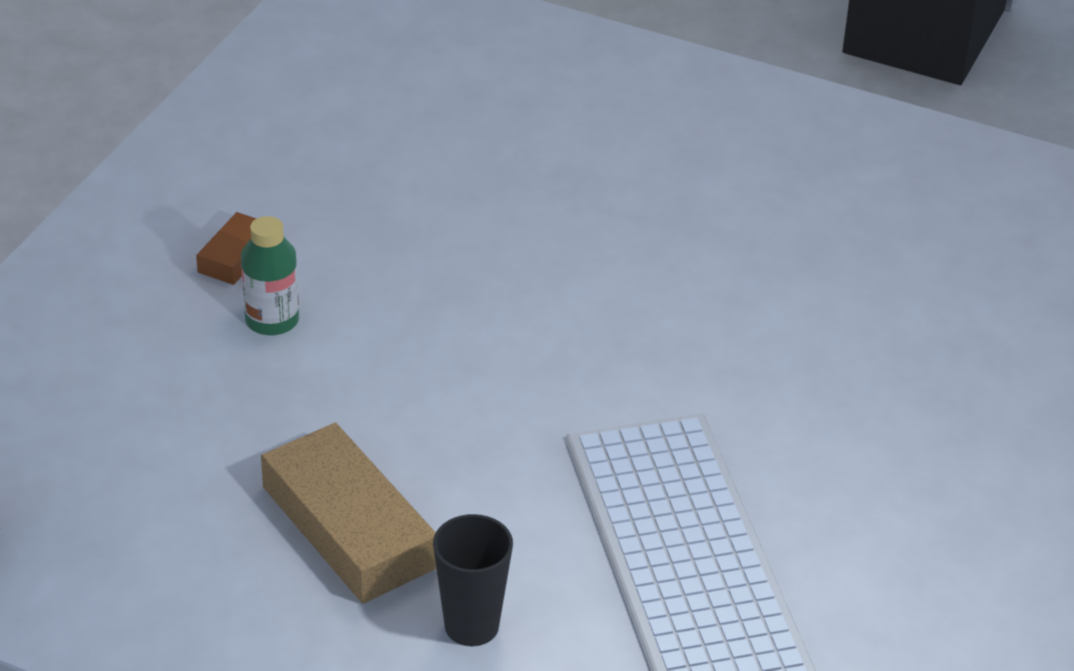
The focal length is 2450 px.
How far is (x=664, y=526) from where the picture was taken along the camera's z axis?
212.7 cm

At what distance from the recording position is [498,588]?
1997 mm

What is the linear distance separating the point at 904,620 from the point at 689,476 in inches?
9.15

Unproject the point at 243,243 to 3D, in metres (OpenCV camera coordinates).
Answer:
(-0.286, -0.090, 2.393)

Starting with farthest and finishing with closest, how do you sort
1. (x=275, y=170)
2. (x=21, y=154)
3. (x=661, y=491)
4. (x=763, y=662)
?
(x=21, y=154)
(x=275, y=170)
(x=661, y=491)
(x=763, y=662)

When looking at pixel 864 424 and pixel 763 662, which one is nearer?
pixel 763 662

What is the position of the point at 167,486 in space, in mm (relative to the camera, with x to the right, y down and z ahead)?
(-327, 134, 2171)

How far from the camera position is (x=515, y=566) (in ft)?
6.92

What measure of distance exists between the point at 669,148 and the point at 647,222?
0.13 meters

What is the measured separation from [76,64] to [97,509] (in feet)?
5.70

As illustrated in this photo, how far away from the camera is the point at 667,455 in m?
2.19

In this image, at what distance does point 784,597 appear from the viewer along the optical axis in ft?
6.86

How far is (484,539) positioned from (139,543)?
314 millimetres

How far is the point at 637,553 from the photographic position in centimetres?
210.2

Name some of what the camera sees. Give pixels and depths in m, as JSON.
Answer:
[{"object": "bottle", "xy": [269, 279], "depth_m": 2.281}, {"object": "cup", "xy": [472, 576], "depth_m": 1.971}]

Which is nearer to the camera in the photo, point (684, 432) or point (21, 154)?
point (684, 432)

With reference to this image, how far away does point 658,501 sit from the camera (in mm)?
2149

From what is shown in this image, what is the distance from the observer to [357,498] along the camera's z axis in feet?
6.92
